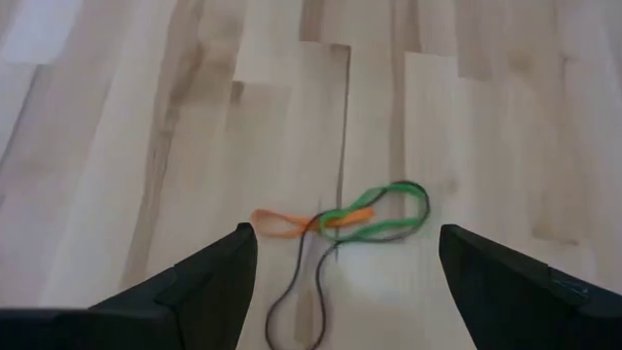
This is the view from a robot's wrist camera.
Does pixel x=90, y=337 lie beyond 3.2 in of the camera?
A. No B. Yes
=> A
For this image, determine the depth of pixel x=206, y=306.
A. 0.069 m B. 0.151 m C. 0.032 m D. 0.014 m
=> A
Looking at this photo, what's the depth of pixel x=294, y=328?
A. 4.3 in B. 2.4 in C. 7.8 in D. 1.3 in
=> C
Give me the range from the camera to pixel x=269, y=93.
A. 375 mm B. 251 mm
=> B
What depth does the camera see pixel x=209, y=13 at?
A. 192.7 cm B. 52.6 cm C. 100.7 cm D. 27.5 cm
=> D
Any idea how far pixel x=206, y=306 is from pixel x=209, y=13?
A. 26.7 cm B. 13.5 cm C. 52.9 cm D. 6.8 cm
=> A
